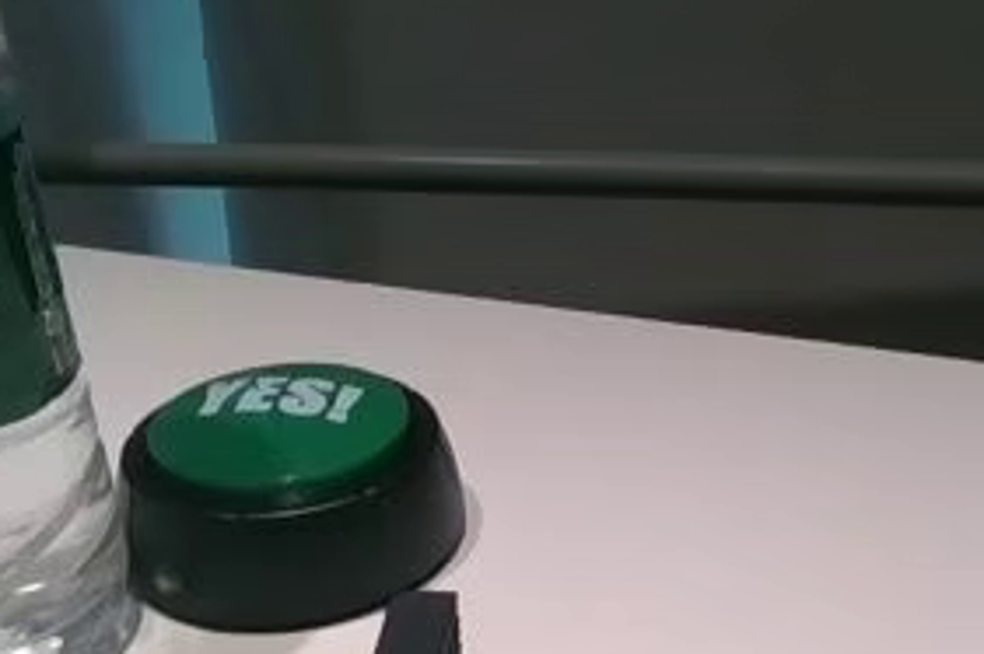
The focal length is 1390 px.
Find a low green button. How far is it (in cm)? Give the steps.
Location: (292, 491)
Edge pixels: (132, 516), (459, 478)
Size in the image = √((459 − 132)² + (516 − 478)²) = 329 px
Actual size ≈ 7.8 cm
Distance = focal length × actual size / size in the image = 1390 × 7.8 / 329 = 33.0 cm
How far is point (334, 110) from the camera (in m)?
0.96
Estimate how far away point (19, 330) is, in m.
0.27
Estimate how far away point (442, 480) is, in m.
0.34
